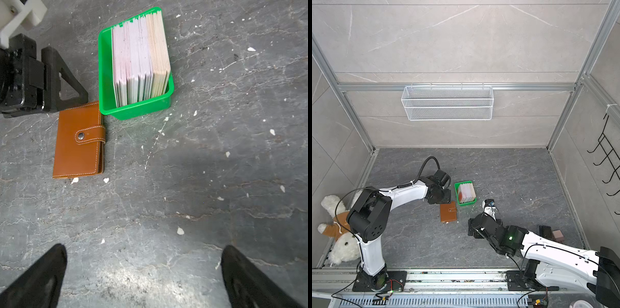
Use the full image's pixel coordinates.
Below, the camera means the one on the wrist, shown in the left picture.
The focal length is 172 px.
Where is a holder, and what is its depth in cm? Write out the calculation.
Position in the image: (78, 144)
Opposite edges: (77, 177), (82, 106)
Apparent size = sqrt((82 - 77)**2 + (177 - 106)**2) = 71 px
True size ~ 10.0 cm
Depth = focal length * true size / apparent size = 172 * 10.0 / 71 = 24.2 cm
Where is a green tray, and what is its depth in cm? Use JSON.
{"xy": [104, 79], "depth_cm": 23.2}
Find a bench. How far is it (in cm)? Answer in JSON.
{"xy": [255, 159], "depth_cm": 18.6}
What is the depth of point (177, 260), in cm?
18.7
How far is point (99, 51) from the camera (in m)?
0.24
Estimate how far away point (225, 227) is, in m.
0.18
